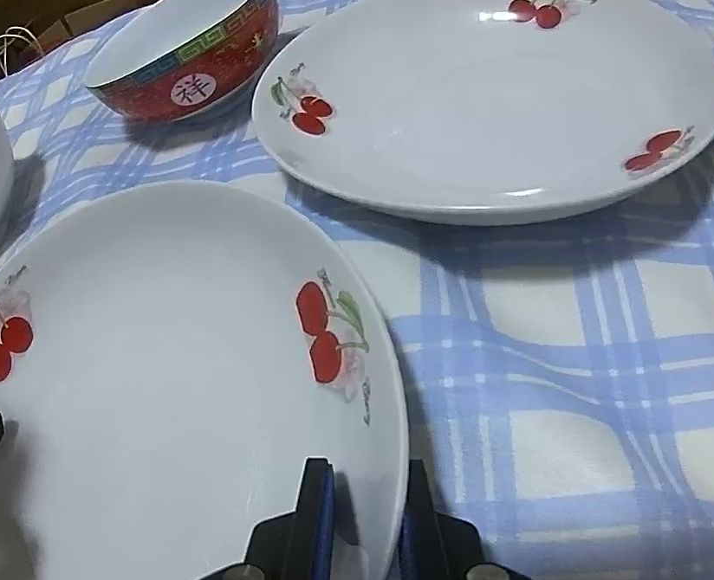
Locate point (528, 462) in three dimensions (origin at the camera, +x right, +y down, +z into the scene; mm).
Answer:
(40, 40, 117)

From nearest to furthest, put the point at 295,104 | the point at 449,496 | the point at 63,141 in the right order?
the point at 449,496
the point at 295,104
the point at 63,141

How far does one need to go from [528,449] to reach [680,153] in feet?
0.340

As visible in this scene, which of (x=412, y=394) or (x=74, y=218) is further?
(x=74, y=218)

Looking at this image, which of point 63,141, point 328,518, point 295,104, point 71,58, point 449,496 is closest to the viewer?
point 328,518

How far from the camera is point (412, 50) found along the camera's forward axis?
245mm

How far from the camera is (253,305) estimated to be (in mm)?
161

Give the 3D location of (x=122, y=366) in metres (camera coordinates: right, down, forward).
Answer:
(-0.080, 0.025, 0.170)

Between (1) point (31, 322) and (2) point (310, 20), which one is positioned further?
(2) point (310, 20)

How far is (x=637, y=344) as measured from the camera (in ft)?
0.454

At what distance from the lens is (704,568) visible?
90 mm

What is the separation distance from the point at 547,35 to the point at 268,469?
0.760 ft

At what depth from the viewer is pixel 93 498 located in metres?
0.146

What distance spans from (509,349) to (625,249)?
5.6 centimetres

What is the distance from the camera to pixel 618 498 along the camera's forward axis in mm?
105

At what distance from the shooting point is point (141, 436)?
0.154m

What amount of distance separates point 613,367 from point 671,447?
2.8 centimetres

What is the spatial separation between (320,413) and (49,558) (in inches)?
4.14

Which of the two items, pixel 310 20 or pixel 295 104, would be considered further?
pixel 310 20

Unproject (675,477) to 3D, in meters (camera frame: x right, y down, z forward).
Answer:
(0.081, 0.046, 0.112)

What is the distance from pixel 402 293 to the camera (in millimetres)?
152

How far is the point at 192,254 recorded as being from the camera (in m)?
0.173

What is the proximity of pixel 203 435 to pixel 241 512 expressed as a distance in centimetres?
2.7
